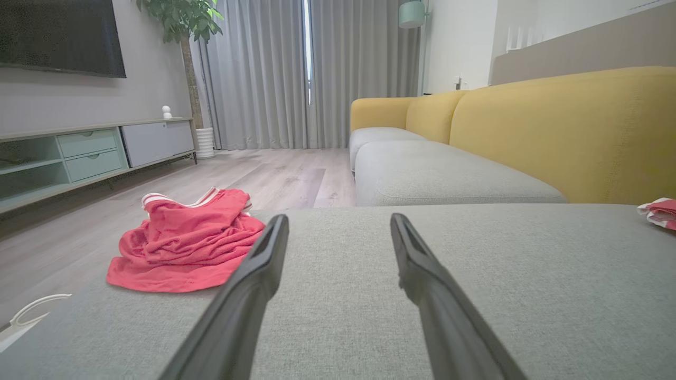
### Distance of the spot at pixel 187,326 from the lens?
The depth is 0.24 metres.

### Which is further off, the spot at pixel 338,193 or the spot at pixel 126,60?
The spot at pixel 126,60 is further away.

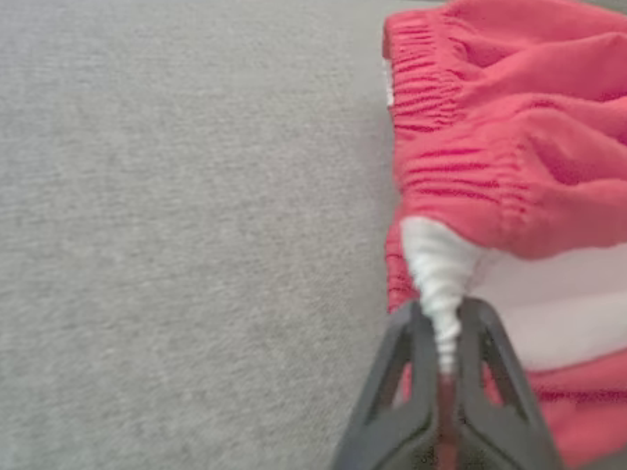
### Distance of the spot at pixel 67,46 from the lens?
The depth is 0.25 metres.

### Which is further off, the spot at pixel 141,102 or the spot at pixel 99,192?
The spot at pixel 141,102 is further away.

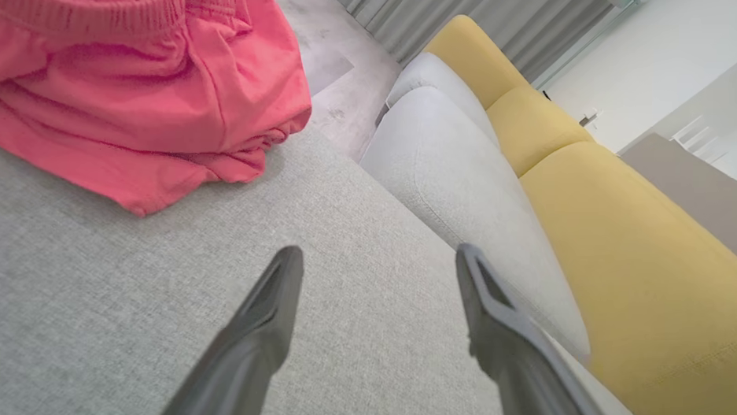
### Distance of the spot at pixel 241,173 from the lens?
The depth is 0.24 metres.

### Which is further off, the spot at pixel 82,264 or the spot at pixel 435,85?
The spot at pixel 435,85 is further away.

